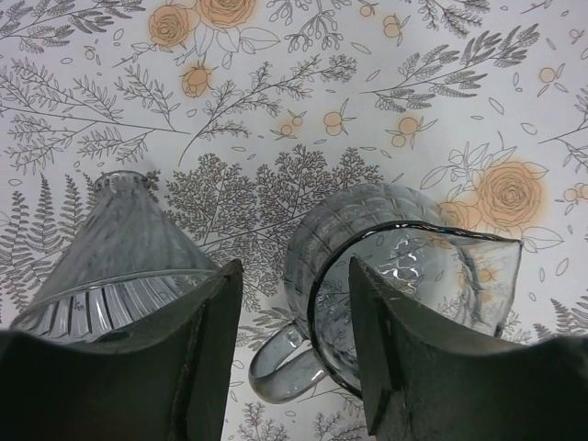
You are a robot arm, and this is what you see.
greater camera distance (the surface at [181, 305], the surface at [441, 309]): the surface at [441, 309]
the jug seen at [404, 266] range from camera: 233 millimetres
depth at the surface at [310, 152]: 232 millimetres
